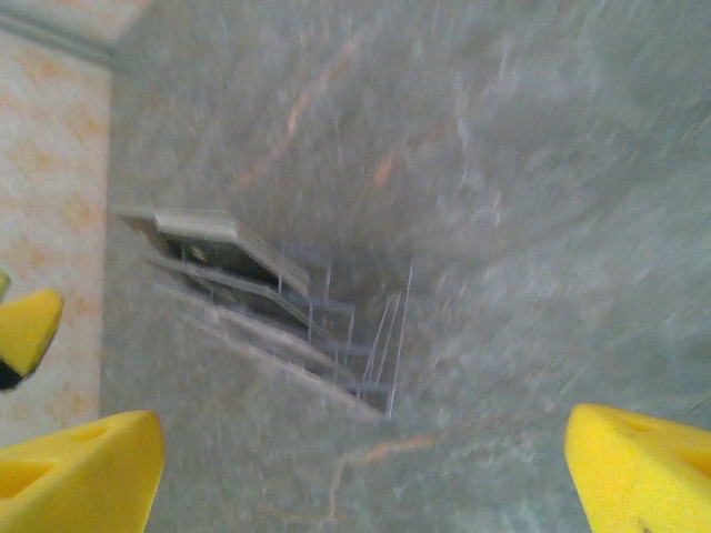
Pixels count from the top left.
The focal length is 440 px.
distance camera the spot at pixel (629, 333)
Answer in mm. around 186 mm
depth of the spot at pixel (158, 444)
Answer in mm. around 93 mm
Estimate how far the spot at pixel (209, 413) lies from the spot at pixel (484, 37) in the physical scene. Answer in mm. around 387 mm
